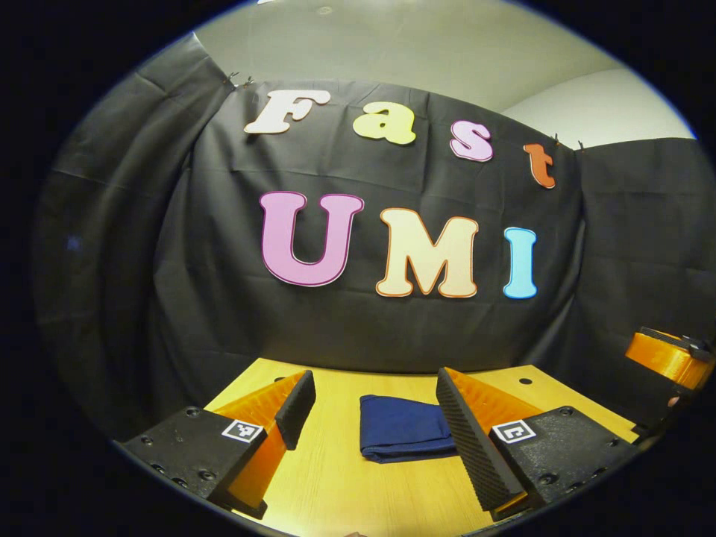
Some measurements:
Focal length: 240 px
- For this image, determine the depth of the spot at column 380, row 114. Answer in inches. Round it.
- The depth is 23 in.
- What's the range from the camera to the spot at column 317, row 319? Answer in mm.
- Roughly 635 mm from the viewpoint.
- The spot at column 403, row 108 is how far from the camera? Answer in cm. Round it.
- 59 cm, roughly.
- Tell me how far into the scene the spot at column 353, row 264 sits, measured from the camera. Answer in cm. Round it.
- Around 63 cm.
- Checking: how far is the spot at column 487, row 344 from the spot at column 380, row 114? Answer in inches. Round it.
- The distance is about 36 in.
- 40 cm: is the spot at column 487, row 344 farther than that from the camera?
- yes
